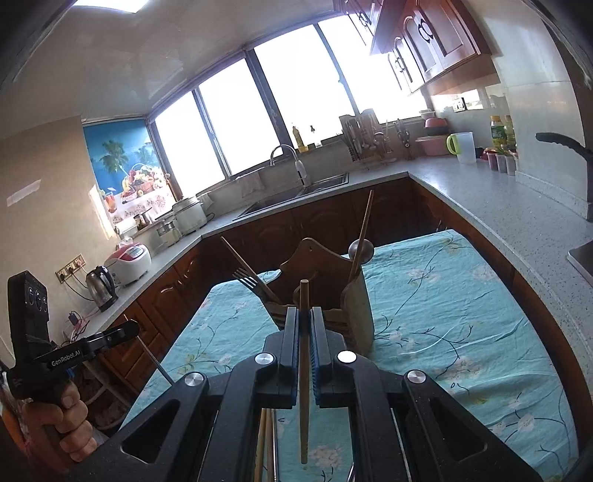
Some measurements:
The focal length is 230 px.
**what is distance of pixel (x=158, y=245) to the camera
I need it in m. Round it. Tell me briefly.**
Measured from the camera, pixel (x=158, y=245) is 1.69 m away.

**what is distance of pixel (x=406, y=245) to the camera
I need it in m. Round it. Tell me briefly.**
Measured from the camera, pixel (x=406, y=245) is 0.54 m away.

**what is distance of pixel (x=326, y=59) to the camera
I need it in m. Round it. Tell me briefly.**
Measured from the camera, pixel (x=326, y=59) is 1.39 m away.

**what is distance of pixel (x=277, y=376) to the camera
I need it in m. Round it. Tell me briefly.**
Measured from the camera, pixel (x=277, y=376) is 0.07 m away.

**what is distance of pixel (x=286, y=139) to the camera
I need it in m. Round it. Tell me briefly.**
Measured from the camera, pixel (x=286, y=139) is 1.78 m away.

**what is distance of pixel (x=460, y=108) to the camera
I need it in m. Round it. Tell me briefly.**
Measured from the camera, pixel (x=460, y=108) is 0.97 m away.

